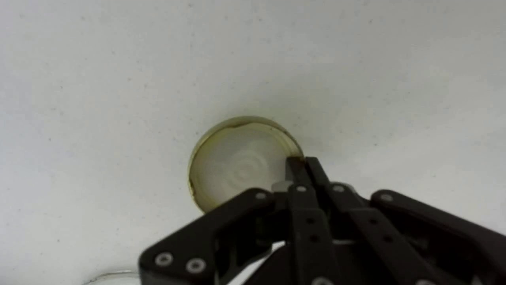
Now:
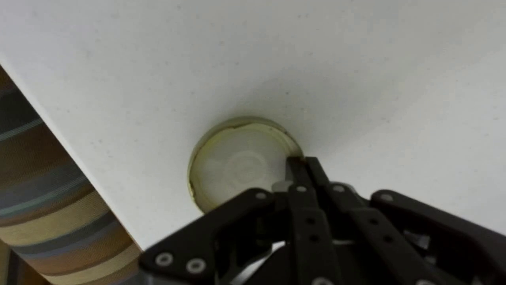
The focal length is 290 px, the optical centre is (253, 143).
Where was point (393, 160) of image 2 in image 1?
[90, 159]
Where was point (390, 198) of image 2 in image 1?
on the gripper
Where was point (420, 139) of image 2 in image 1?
[113, 138]
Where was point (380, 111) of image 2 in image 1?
[44, 95]
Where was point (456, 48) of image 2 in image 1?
[113, 35]
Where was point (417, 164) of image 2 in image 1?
[124, 169]
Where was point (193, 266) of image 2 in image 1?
on the gripper
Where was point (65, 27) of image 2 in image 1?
out of view
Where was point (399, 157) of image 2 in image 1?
[96, 156]
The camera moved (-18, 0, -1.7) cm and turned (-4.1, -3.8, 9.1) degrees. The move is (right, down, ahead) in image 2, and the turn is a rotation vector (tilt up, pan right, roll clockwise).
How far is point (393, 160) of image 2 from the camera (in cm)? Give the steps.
Same point in image 1: (90, 159)
Lens distortion: small
With the camera's turn undone = (90, 159) rotated by (4.1, 3.8, -9.1) degrees = (118, 161)
Shift in x = 118 - 393 = -275 px
Pixels from centre = 118 - 253 = -135 px
Depth = (focal length * move right - pixels from centre * move ahead) / shift = (290 * (-18) - (-135) * (-1.7)) / (-275) = (-5220 - 229.5) / (-275) = -5449.5 / (-275) = 19.8 cm
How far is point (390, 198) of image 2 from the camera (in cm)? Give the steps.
Same point in image 1: it moves with the camera, so can't triangulate
Depth by eye ≈ 11.9 cm
